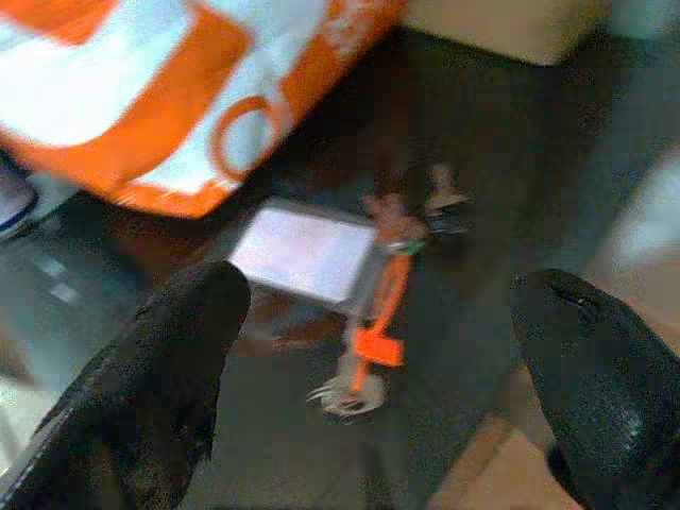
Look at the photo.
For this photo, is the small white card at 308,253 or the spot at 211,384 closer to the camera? the spot at 211,384
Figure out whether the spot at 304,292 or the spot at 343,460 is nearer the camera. the spot at 343,460
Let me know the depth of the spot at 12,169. 0.332m
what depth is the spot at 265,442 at 0.213m
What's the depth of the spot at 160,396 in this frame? 0.063m
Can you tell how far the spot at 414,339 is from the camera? 0.224m
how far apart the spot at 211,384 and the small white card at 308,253 0.185m
